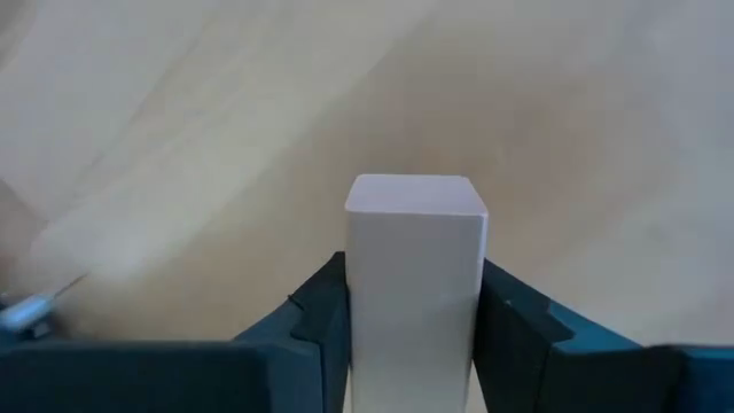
**Question:** In this photo, does the surface at (x=244, y=99) lie less than 30 cm from the point the shot was taken from?
[A] Yes [B] No
**Answer:** A

**Question:** Could you estimate how far the surface at (x=372, y=180) is from the camera?
[A] 34.8 cm [B] 9.8 cm [C] 18.5 cm [D] 65.4 cm
**Answer:** B

**Question:** Is distance camera to the pale tan block seen at (x=415, y=275) smaller than 4.6 cm?
[A] Yes [B] No
**Answer:** B

**Question:** Give the 3D distance separating the surface at (x=372, y=180) and the pale tan block seen at (x=415, y=275).
[A] 3.0 cm [B] 5.6 cm [C] 1.6 cm
**Answer:** A

**Question:** Could you tell me how far apart the surface at (x=244, y=99) and the surface at (x=588, y=235) really are?
[A] 27.1 cm [B] 13.4 cm [C] 110.7 cm [D] 54.7 cm
**Answer:** B

**Question:** depth of the surface at (x=588, y=235) relative to the surface at (x=458, y=325), how much more
[A] 9.9 cm [B] 4.9 cm
**Answer:** B

**Question:** Tell me how far into the scene the surface at (x=526, y=271) sits, measured from the camera.
[A] 14.1 cm [B] 63.6 cm [C] 30.0 cm
**Answer:** A

**Question:** Let me know the depth of the surface at (x=156, y=92).
[A] 13.9 cm [B] 26.0 cm [C] 48.8 cm
**Answer:** A

